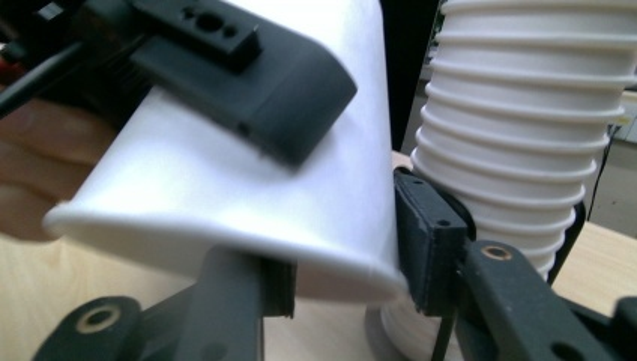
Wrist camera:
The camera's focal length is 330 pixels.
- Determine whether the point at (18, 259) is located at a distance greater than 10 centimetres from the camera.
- Yes
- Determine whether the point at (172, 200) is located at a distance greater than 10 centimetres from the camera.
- No
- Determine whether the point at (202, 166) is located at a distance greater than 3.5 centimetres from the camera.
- Yes
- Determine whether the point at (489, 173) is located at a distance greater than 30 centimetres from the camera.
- No
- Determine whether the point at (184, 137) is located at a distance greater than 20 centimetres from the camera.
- No
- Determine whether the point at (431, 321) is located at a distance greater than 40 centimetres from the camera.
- No
